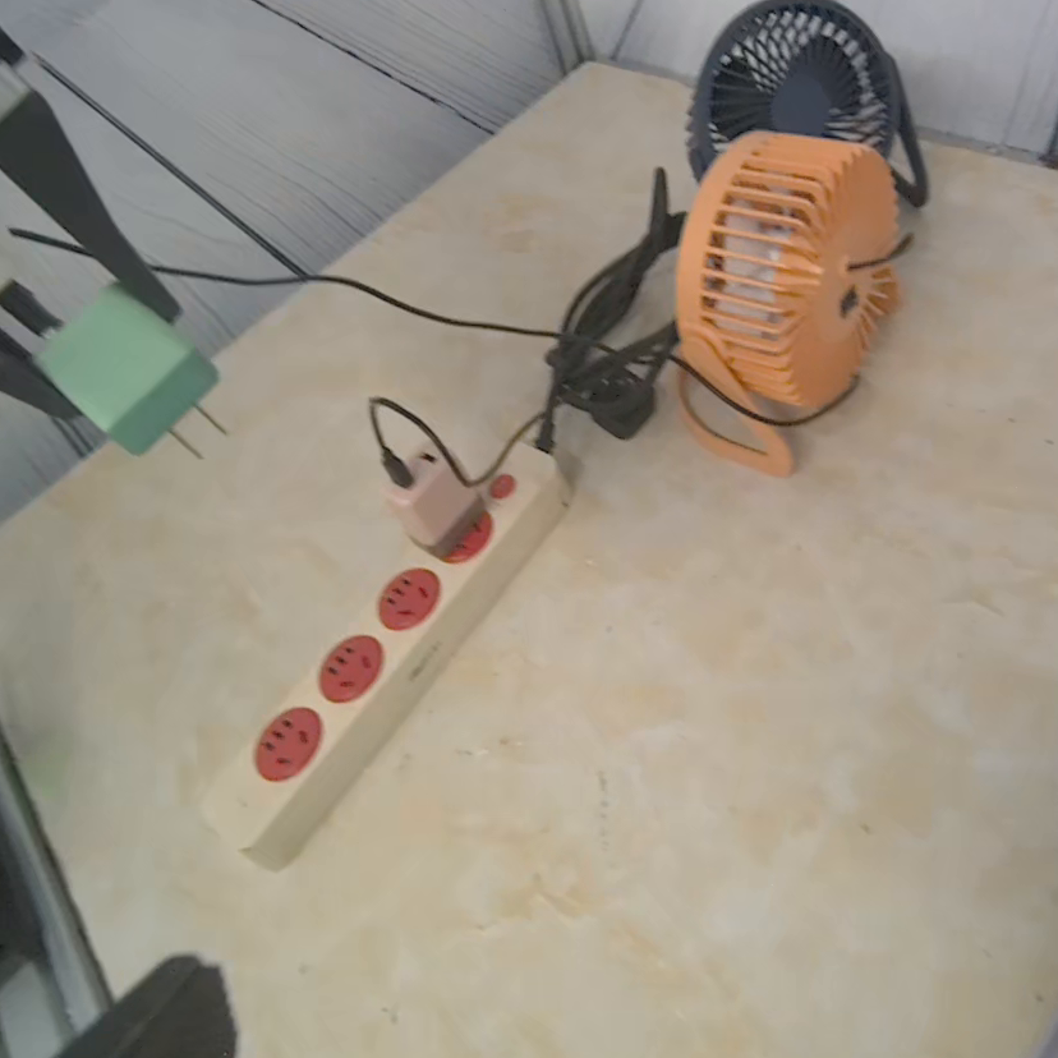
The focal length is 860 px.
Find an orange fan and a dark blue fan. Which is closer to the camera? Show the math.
Orange fan: at (794, 217), depth ≈ 40.6 cm
Dark blue fan: at (803, 73), depth ≈ 51.9 cm
Depths: 40.6 < 51.9
Closer: orange fan
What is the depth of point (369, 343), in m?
0.660
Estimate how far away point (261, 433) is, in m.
0.631
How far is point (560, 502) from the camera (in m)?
0.497
